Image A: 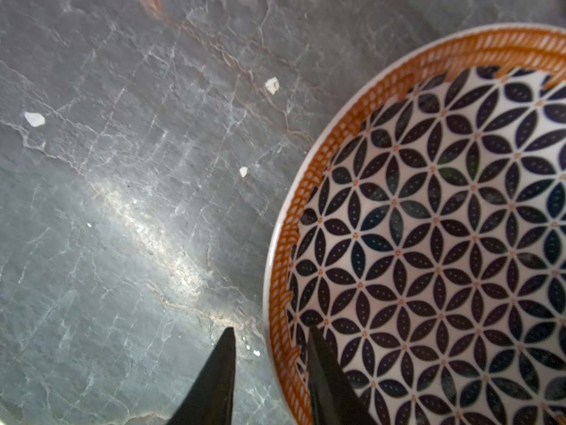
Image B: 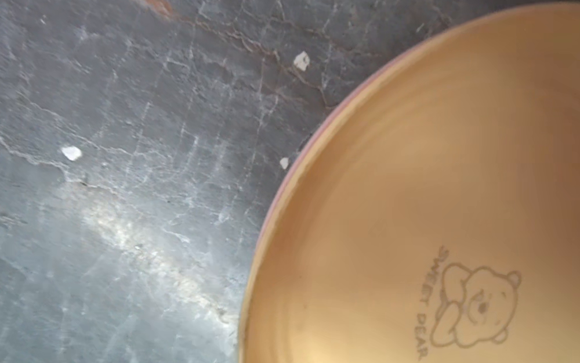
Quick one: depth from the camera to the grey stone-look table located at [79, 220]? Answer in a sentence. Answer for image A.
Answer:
It's roughly 11.4 centimetres from the lens.
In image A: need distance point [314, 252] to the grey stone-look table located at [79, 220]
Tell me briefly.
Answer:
Somewhere around 12.0 centimetres.
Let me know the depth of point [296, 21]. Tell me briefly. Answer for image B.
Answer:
About 18.1 centimetres.
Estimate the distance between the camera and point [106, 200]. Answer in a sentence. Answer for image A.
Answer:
I'd say 11.5 centimetres.
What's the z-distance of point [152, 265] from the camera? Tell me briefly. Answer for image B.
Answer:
Close to 18.8 centimetres.
